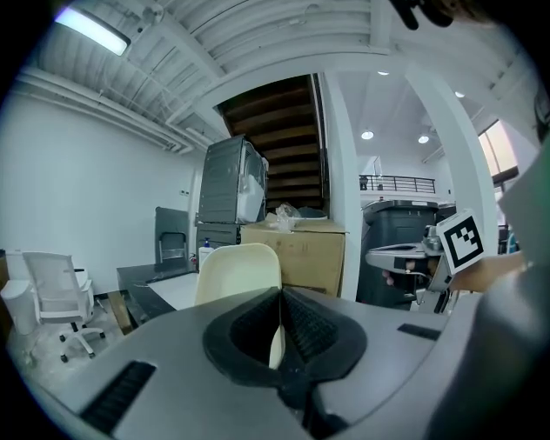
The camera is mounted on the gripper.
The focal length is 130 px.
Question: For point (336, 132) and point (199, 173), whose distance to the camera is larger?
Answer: Point (199, 173)

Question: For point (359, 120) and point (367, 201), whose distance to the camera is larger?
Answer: Point (367, 201)

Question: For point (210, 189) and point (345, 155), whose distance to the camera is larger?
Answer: Point (210, 189)

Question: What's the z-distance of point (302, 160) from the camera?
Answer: ~1.89 m

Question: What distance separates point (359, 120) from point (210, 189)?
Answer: ~4.91 m

